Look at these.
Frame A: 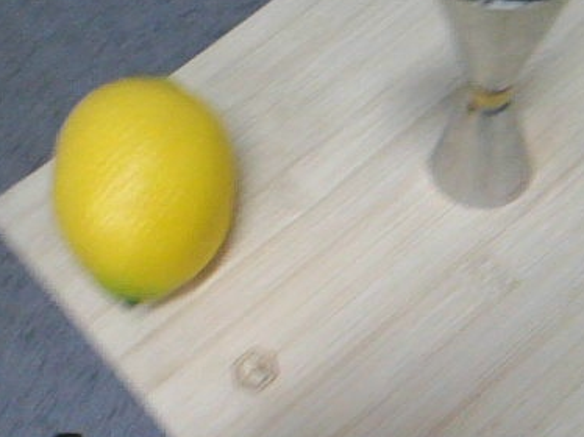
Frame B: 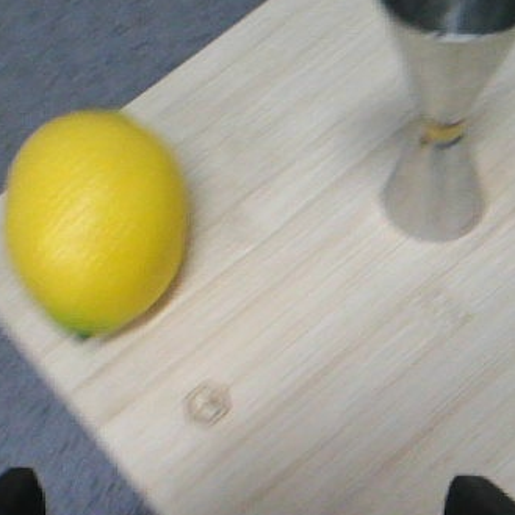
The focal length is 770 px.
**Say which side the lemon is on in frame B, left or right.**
Left.

